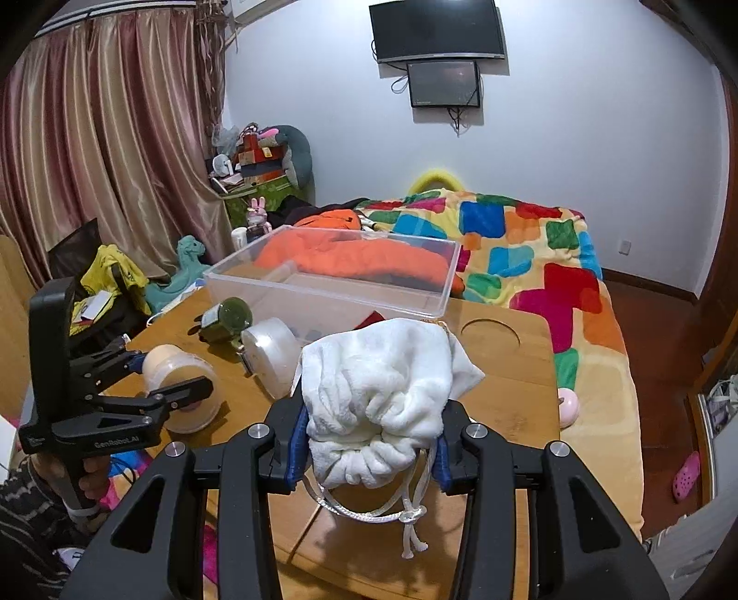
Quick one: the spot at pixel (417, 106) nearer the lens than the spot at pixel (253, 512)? no
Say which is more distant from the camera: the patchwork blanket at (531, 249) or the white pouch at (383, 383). the patchwork blanket
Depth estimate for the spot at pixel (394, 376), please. 8.6 cm
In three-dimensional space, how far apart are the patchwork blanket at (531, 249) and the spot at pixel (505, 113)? 112.7 cm
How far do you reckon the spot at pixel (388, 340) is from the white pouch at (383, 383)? 1.7 cm
